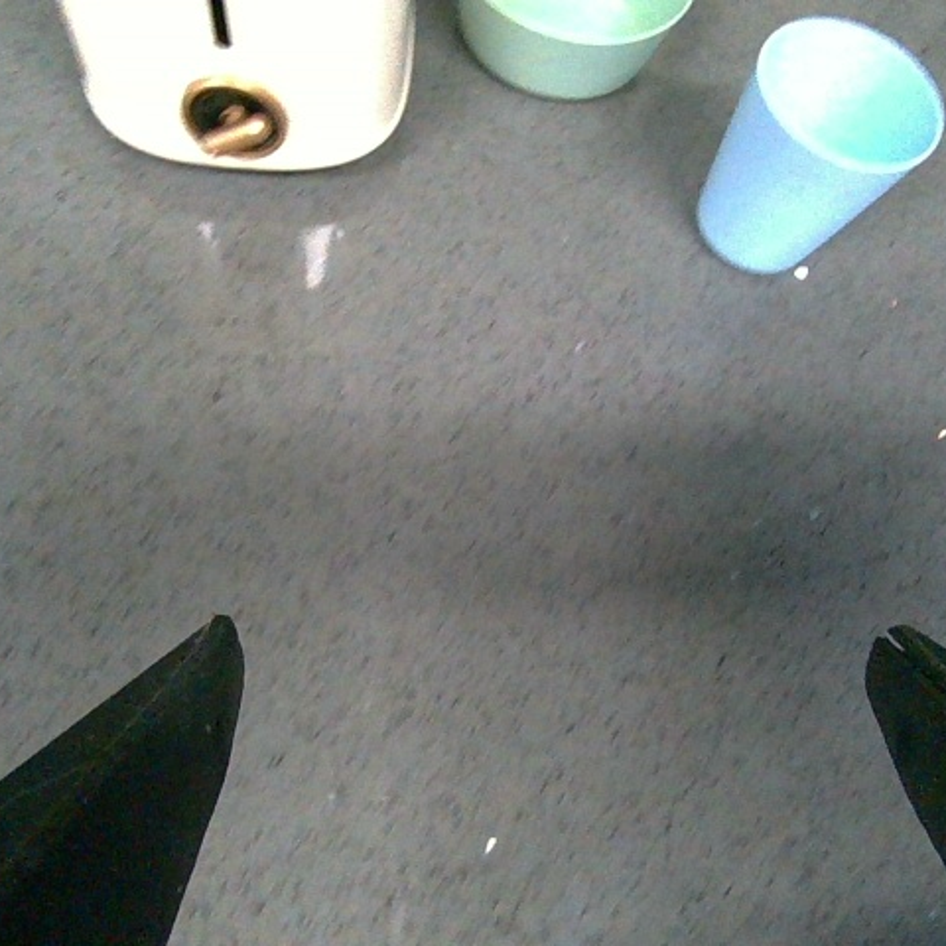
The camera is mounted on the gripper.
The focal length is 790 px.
fingers to the mint-green bowl at pixel <550, 48> forward along the gripper's axis (mm):
316
estimated depth of the toaster at pixel <217, 83> (mm):
273
sideways and up-down TCP shift to the mint-green bowl at pixel <550, 48> (mm; positive means right and down):
[+24, -64]
the blue cup at pixel <840, 109> separation from fingertips (mm):
329
TCP correction for the toaster at pixel <217, 83> (mm; count right and down as positive):
[-99, -54]
